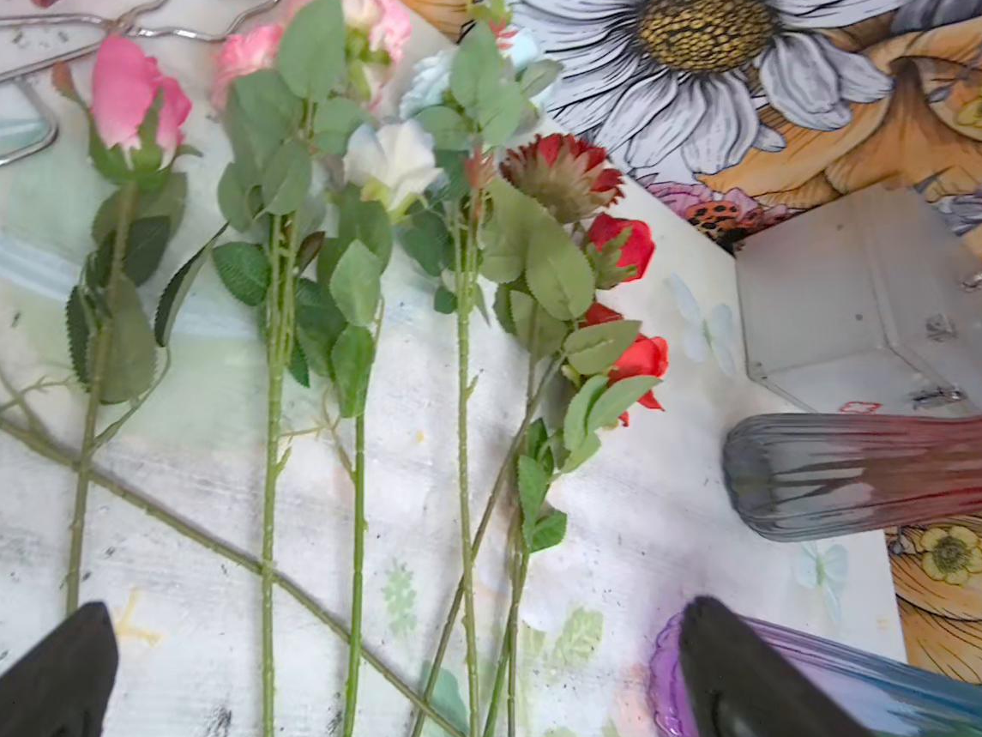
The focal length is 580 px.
If one sentence says the pink ruffled bloom at [129, 81] is not left of centre and another says the pink ruffled bloom at [129, 81] is not right of centre, which sentence is correct, the second or the first? the second
If the camera image were accidentally flipped horizontally once, which side of the gripper would the pink rose at [249, 49] be on, right or left? right
Which horizontal direction in the image must a gripper holding the pink ruffled bloom at [129, 81] go to deliver it to the white bloom at [392, 166], right or left? right
